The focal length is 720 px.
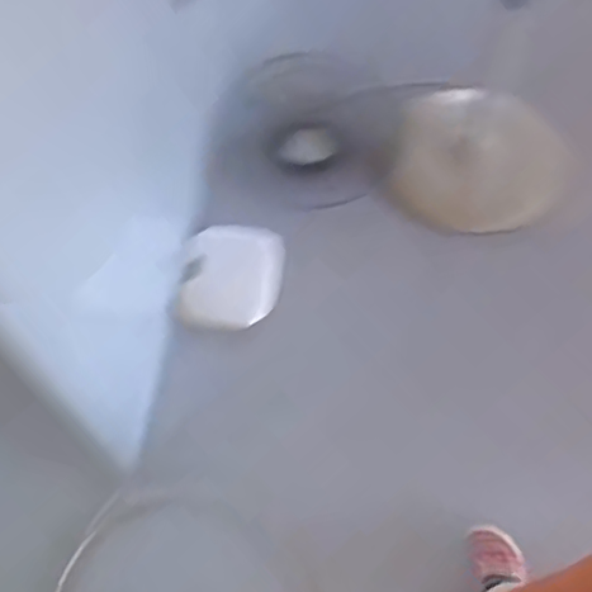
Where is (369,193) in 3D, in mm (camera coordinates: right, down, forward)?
(180, -252, 1821)

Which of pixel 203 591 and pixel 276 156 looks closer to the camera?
pixel 203 591

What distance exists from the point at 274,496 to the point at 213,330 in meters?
0.372

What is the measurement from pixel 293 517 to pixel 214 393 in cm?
29.7

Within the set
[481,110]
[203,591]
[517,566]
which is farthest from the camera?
[481,110]

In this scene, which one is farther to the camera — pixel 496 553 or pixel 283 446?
pixel 283 446

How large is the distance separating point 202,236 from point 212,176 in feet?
0.717

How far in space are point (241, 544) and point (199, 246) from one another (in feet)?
2.076

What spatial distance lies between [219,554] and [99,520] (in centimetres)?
24.5

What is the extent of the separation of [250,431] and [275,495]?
5.38 inches

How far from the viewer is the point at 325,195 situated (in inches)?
71.17

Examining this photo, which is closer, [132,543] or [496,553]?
[496,553]

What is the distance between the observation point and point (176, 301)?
1.558m

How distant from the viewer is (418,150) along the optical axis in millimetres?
1796

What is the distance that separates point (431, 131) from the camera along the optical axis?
1766 millimetres

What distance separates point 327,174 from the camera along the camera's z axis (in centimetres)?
180.2

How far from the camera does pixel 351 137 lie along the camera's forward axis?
1.799 meters

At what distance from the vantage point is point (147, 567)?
4.426 ft

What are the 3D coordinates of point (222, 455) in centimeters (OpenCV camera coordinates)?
(-15.0, 32.5, 144.3)

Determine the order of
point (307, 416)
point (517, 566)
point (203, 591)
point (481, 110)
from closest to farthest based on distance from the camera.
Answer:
point (517, 566), point (203, 591), point (307, 416), point (481, 110)

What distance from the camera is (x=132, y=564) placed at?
134.3cm

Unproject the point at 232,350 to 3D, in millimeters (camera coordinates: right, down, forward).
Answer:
(-135, 115, 1517)

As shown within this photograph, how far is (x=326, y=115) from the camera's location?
70.06 inches
